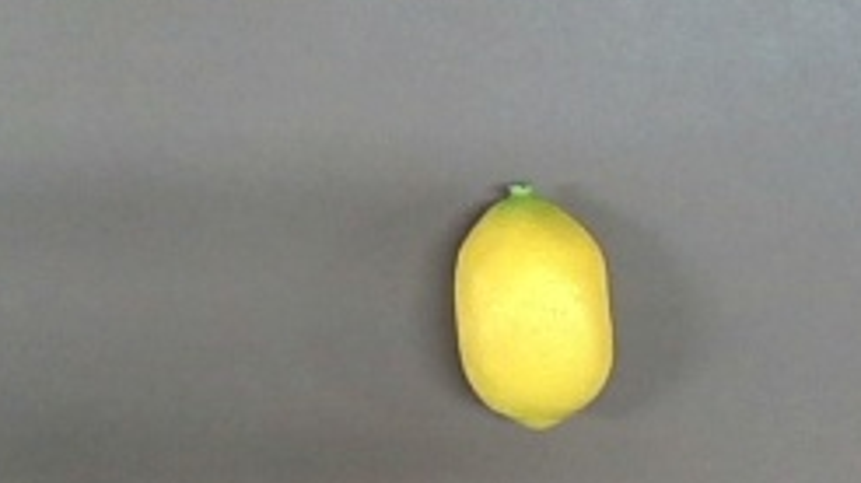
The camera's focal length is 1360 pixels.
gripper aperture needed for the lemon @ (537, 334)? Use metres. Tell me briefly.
A grasp on the lemon @ (537, 334) requires a jaw opening of about 0.056 m.
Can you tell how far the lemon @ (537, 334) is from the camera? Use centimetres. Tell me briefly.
Relative to the camera, the lemon @ (537, 334) sits at a depth of 49.9 cm.
